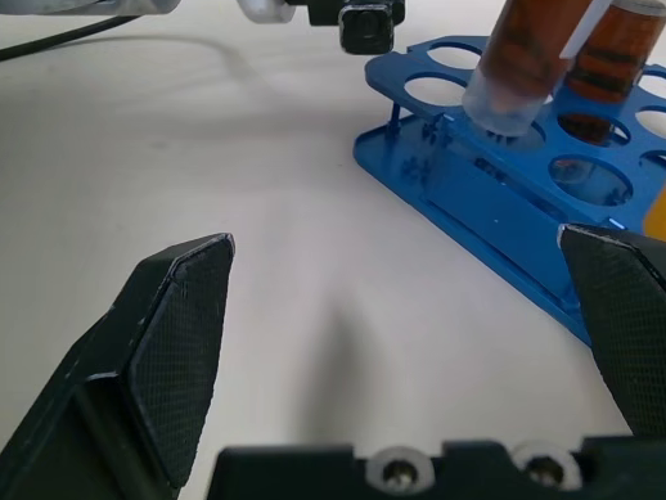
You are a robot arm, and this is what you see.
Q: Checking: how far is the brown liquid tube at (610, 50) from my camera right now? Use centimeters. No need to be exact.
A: It's 19 centimeters away.
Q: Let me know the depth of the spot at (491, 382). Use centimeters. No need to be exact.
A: It's roughly 15 centimeters from the lens.
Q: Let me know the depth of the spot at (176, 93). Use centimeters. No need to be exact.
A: I'd estimate 24 centimeters.
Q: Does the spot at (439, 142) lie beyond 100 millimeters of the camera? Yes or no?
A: yes
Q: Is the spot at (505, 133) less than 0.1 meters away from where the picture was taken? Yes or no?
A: no
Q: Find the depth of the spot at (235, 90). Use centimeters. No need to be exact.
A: Roughly 25 centimeters.
